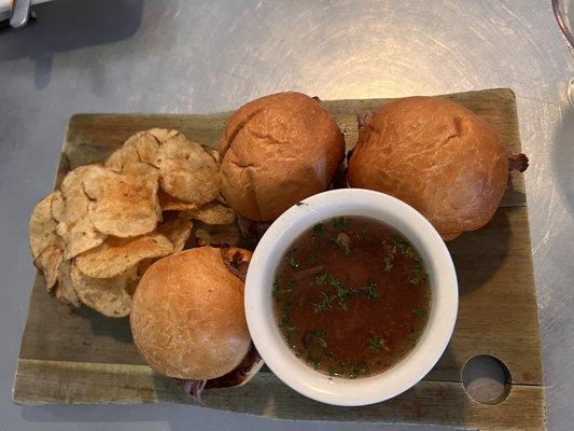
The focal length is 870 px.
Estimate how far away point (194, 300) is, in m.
0.443
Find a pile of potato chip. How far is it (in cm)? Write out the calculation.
Location: (126, 219)
Edge pixels: (46, 279), (214, 152)
Span in pixels = √((214 - 46)² + (279 - 152)²) = 211 px
Real span ≈ 11.9 cm
Depth = focal length · real span / span in pixels = 870 · 11.9 / 211 = 49.1 cm
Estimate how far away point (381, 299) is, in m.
0.419
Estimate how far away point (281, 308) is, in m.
0.428
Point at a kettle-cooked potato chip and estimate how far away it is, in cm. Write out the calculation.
Location: (122, 254)
Edge pixels: (78, 267), (170, 241)
Span in pixels = √((170 - 78)² + (267 - 241)²) = 96 px
Real span ≈ 5.3 cm
Depth = focal length · real span / span in pixels = 870 · 5.3 / 96 = 48.0 cm
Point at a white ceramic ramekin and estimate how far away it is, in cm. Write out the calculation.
Location: (275, 337)
Edge pixels: (316, 398), (387, 195)
Span in pixels = √((387 - 316)² + (398 - 195)²) = 215 px
Real span ≈ 10.1 cm
Depth = focal length · real span / span in pixels = 870 · 10.1 / 215 = 40.9 cm
